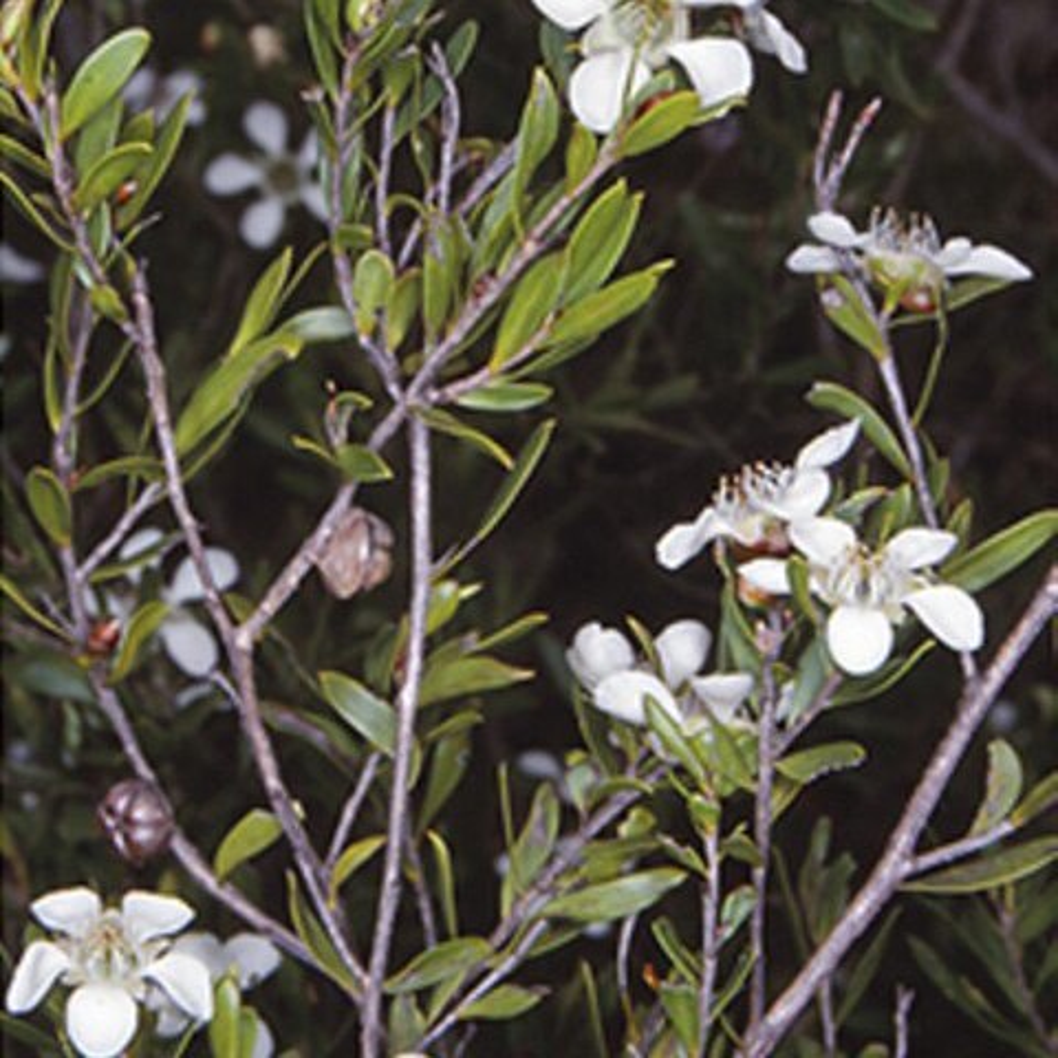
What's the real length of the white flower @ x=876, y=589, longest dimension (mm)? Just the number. 22
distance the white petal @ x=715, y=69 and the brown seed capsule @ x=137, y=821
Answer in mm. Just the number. 89
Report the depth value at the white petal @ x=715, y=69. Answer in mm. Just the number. 300
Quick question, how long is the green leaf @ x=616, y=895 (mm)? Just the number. 14
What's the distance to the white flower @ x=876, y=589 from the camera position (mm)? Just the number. 300
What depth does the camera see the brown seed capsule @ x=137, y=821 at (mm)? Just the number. 323
